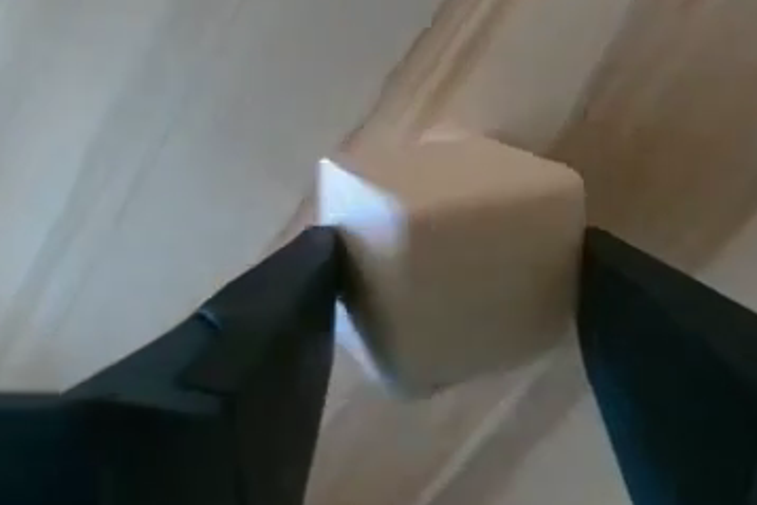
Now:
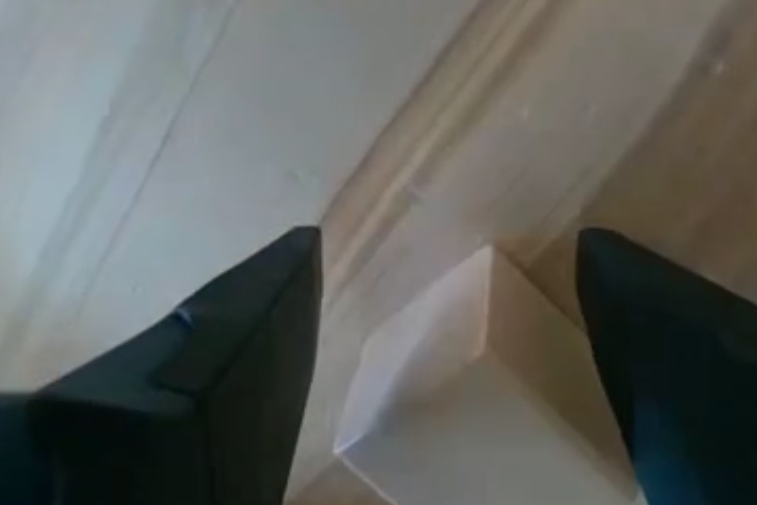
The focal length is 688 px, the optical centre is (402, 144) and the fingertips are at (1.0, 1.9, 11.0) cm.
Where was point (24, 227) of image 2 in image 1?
[9, 257]
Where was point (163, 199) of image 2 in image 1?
[145, 218]
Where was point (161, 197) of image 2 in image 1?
[143, 216]
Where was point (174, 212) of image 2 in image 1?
[154, 230]
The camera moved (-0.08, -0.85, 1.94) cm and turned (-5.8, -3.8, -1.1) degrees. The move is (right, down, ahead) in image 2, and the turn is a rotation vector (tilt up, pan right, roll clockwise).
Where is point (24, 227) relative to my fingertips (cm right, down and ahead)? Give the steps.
Same point in image 1: (9, 257)
Lens distortion: small
Without the rotation = (9, 257) rotated by (5.8, 3.8, 1.1) degrees = (70, 177)
Shift in y = 177 - 227 = -50 px
Pixels from centre = 177 - 144 = 33 px
Depth = (focal length * move down - pixels from centre * move ahead) / shift = (688 * (-0.85) - 33 * 1.94) / (-50) = (-584.8 - 64.02) / (-50) = -648.82 / (-50) = 13.0 cm
Right of the camera = (x - centre x) * depth / focal length = (24 - 402) * 13.0 / 688 = -7.1 cm
Down from the camera = (y - centre y) * depth / focal length = (227 - 144) * 13.0 / 688 = 1.6 cm
Offset = (right, down, depth) - fingertips = (-7.1, 1.6, 13.0) - (1.0, 1.9, 11.0) = (-8.1, -0.3, 2.0) cm
Would closing now pinch that exact spot? no
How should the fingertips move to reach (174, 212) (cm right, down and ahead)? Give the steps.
Same point in image 1: (154, 230)
Lens distortion: small
Without the rotation = (154, 230) rotated by (5.8, 3.8, 1.1) degrees = (205, 155)
Shift in y = 155 - 212 = -57 px
Pixels from centre = 155 - 144 = 11 px
Depth = (focal length * move down - pixels from centre * move ahead) / shift = (688 * (-0.85) - 11 * 1.94) / (-57) = (-584.8 - 21.34) / (-57) = -606.14 / (-57) = 10.6 cm
Right of the camera = (x - centre x) * depth / focal length = (174 - 402) * 10.6 / 688 = -3.5 cm
Down from the camera = (y - centre y) * depth / focal length = (212 - 144) * 10.6 / 688 = 1.0 cm
Offset = (right, down, depth) - fingertips = (-3.5, 1.0, 10.6) - (1.0, 1.9, 11.0) = (-4.5, -0.9, -0.4) cm
Would closing now pinch that exact spot? maybe
